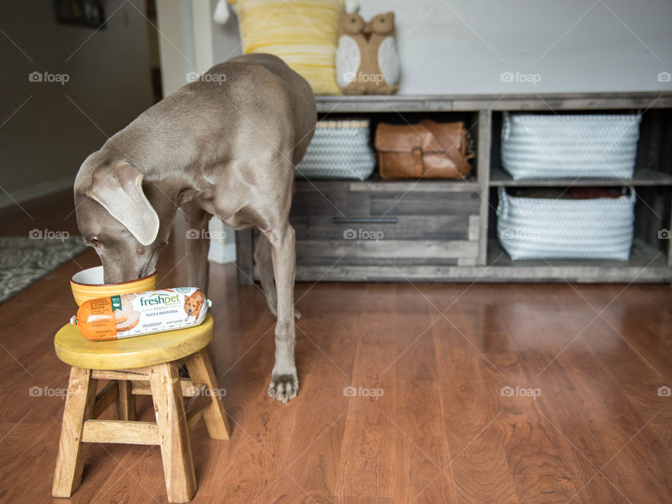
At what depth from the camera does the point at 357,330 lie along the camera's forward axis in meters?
2.30

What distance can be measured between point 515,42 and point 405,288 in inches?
56.0

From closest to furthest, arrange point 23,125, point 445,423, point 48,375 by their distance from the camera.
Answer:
point 445,423 < point 48,375 < point 23,125

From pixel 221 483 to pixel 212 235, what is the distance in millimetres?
2012

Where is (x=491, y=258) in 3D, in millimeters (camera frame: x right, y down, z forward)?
(758, 31, 2846)

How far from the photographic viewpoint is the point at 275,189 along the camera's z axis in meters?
1.68

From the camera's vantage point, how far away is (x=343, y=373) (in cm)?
195

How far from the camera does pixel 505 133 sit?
2.82 metres

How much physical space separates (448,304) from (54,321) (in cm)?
164

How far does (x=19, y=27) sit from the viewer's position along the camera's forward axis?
4706mm

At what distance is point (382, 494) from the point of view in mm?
1347

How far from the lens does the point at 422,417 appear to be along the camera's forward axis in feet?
5.49

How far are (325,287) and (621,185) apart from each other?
1458mm

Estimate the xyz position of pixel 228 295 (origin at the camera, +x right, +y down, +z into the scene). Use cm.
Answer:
(-49, 20, 271)

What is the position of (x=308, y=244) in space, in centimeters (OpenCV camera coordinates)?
(-13, -4, 281)

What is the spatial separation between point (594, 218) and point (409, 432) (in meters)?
1.63

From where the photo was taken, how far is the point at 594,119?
264cm

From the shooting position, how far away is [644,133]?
2999 millimetres

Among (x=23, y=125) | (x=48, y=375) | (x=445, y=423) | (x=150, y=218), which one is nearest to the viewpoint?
(x=150, y=218)

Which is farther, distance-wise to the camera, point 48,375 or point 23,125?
point 23,125

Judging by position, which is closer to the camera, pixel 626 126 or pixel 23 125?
pixel 626 126

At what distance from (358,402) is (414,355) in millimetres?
382

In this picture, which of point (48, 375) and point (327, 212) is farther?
point (327, 212)
